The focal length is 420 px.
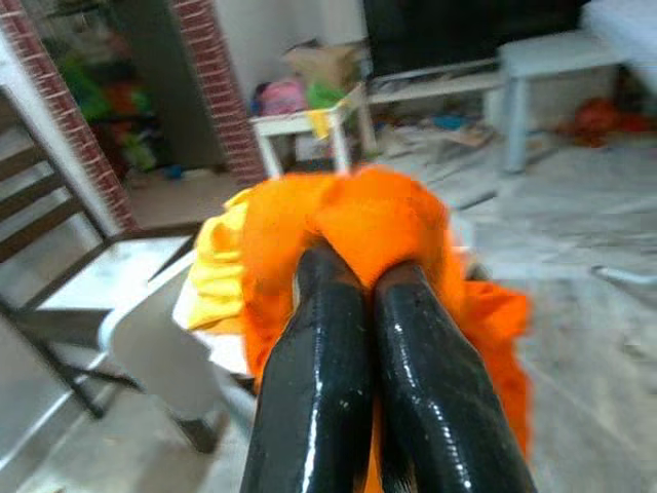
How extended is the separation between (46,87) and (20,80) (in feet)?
0.211

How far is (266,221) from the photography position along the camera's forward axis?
0.117 m

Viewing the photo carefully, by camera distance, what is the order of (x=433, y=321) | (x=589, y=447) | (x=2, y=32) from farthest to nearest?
(x=2, y=32), (x=589, y=447), (x=433, y=321)

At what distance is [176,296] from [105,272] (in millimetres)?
600

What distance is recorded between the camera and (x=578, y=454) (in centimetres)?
84.6

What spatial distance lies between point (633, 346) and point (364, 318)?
1.210m

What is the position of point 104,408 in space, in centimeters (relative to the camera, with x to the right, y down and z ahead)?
(-64.6, 46.7, 117.8)

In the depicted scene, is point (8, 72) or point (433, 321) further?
point (8, 72)

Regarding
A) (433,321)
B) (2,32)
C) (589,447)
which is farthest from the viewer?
(2,32)

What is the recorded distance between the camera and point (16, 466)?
1.026 m

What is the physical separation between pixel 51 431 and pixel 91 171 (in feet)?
2.437

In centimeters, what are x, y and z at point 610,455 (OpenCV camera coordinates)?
(57.9, 43.0, 83.5)

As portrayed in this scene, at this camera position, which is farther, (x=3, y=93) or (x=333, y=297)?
(x=3, y=93)

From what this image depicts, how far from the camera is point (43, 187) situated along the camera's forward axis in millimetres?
1066

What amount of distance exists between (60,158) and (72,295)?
0.454 metres

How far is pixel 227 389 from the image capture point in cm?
41.6

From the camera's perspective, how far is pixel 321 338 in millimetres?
61

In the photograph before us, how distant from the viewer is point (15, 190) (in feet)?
3.495

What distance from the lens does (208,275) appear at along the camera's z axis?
46.1 centimetres

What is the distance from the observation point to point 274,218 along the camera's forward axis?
11.3 centimetres

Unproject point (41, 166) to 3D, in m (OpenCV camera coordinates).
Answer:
(-0.779, -0.215, 1.111)

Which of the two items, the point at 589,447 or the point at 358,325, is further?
the point at 589,447
